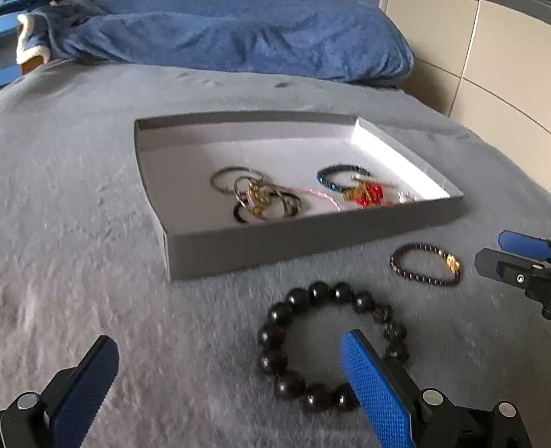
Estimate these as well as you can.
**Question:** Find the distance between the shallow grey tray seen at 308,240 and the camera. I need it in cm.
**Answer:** I'd say 19.0 cm.

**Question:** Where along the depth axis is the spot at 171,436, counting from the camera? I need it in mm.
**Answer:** 96 mm from the camera.

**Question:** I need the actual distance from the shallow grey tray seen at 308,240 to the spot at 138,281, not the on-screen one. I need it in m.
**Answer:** That's roughly 0.107 m.

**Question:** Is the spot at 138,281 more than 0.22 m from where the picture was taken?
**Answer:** nope

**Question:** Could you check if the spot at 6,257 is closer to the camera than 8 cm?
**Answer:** nope

